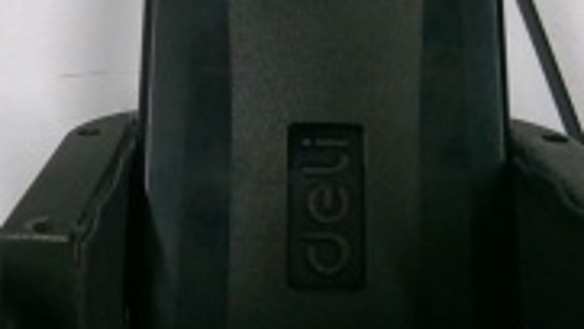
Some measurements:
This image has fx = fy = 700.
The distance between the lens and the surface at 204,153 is 8 cm.
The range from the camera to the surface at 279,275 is 8 cm.
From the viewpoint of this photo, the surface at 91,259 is 6 cm away.
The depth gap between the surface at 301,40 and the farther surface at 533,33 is 6 cm.
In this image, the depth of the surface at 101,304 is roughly 7 cm.
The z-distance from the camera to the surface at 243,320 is 8 cm.
